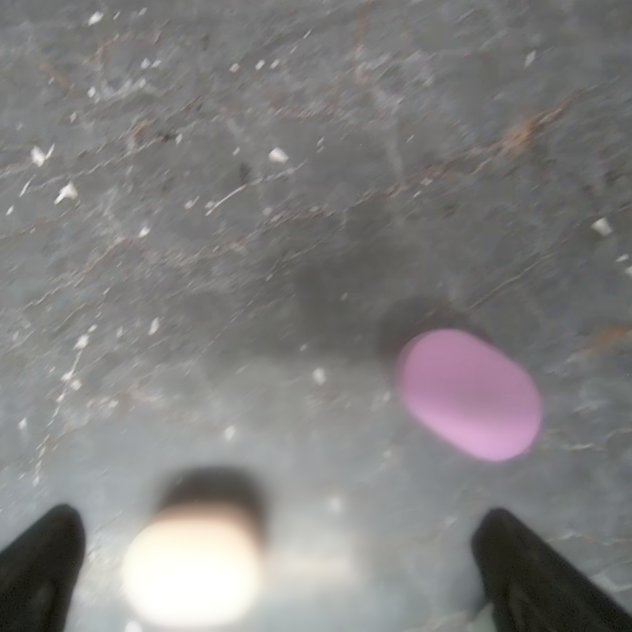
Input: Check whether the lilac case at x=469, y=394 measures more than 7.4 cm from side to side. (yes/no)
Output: no
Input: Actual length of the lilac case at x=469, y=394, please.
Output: 6.3 cm
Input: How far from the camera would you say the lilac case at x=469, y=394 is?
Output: 16.9 cm
